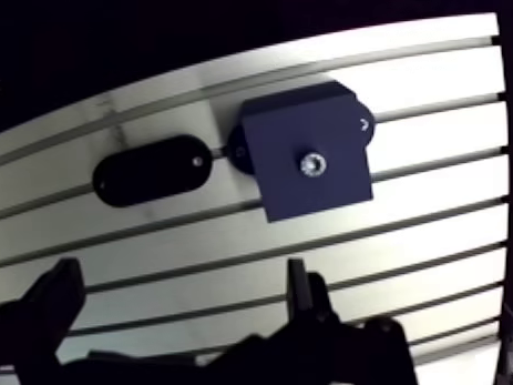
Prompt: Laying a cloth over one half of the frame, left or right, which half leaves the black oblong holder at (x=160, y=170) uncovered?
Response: Right.

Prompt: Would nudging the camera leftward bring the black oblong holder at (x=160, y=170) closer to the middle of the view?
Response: Yes.

